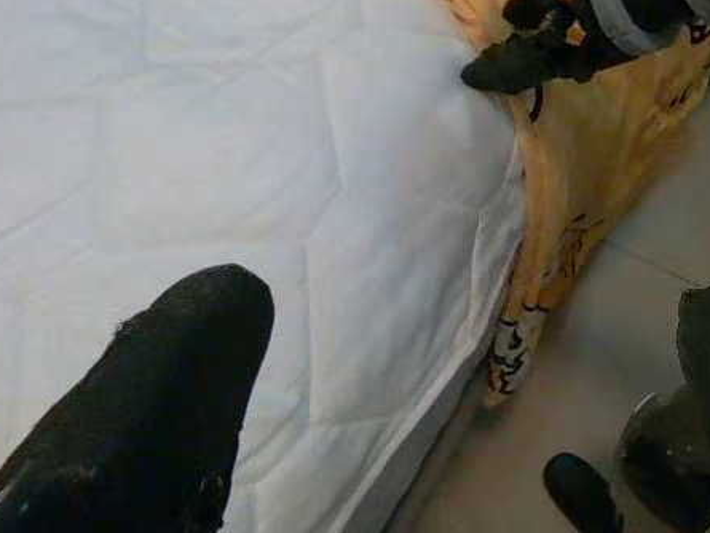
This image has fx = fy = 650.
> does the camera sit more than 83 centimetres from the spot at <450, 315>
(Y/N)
N
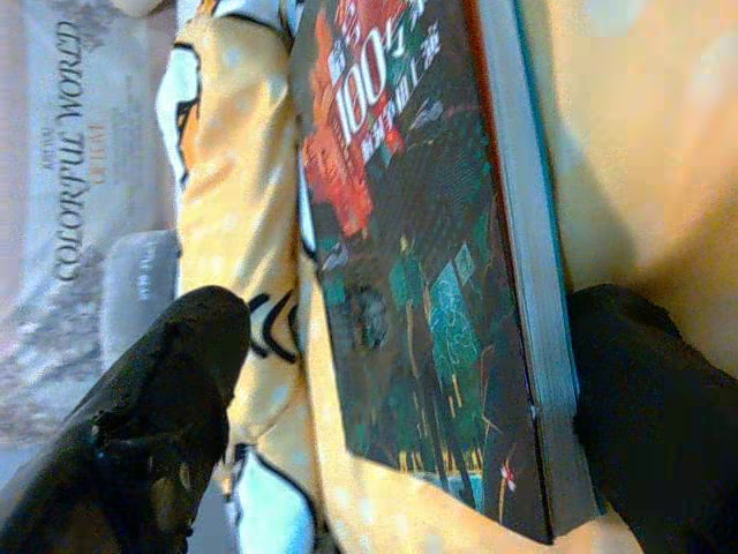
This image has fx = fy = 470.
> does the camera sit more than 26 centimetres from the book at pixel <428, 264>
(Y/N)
N
